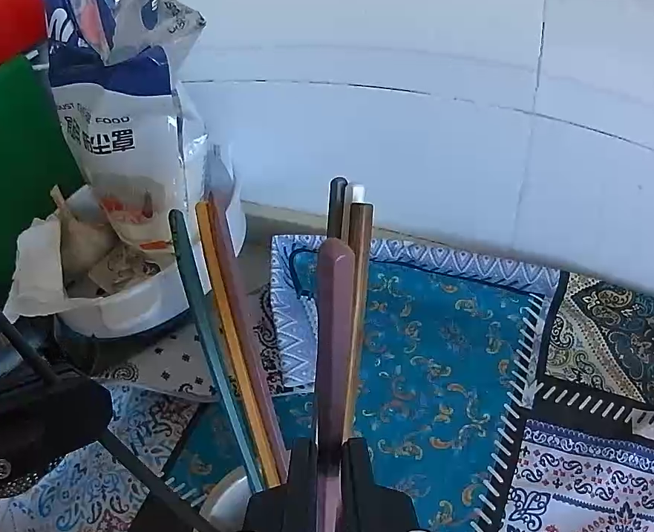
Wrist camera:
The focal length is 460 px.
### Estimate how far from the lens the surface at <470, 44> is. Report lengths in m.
approximately 0.241 m

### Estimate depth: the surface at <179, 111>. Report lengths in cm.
approximately 25.3 cm

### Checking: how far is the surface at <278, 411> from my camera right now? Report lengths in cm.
approximately 31.8 cm

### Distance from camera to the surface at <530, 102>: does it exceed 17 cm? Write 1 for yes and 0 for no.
1

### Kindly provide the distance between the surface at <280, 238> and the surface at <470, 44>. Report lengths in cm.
approximately 20.9 cm

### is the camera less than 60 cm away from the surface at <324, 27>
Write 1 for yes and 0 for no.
1

